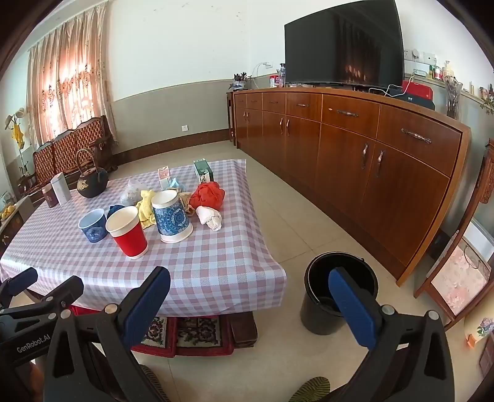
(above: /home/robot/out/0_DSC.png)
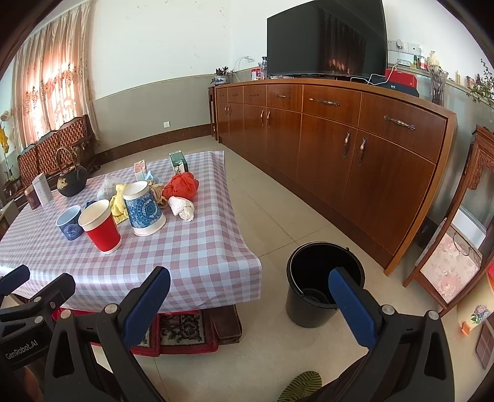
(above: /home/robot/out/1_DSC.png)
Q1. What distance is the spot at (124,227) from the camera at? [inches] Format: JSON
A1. {"value_in": 13.4}

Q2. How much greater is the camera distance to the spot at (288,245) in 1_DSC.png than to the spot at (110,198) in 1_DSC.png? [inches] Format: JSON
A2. {"value_in": 19.1}

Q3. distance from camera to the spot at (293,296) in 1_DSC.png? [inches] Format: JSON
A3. {"value_in": 19.8}

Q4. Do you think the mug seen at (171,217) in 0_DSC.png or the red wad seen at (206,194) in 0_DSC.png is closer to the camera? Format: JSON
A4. {"value": "mug"}

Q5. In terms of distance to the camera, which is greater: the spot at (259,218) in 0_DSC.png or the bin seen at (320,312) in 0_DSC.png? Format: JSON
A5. {"value": "spot at (259,218) in 0_DSC.png"}

